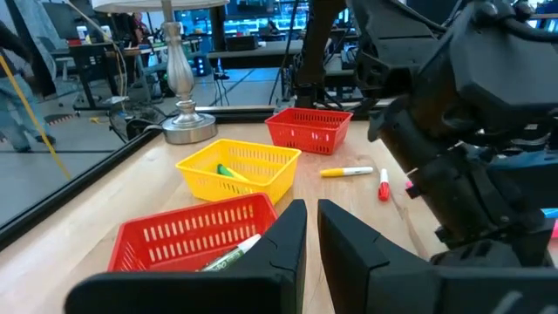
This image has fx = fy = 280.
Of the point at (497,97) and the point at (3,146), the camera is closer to the point at (497,97).
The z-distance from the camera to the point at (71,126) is 3.6 metres.
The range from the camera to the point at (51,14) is 3.3 metres.
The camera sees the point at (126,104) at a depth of 3.4 metres.
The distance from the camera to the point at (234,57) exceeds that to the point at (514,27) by 0.9 metres.
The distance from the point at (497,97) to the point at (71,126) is 4.4 metres.
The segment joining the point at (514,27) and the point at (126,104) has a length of 3.9 metres.
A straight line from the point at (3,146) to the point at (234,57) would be 3.5 metres long.
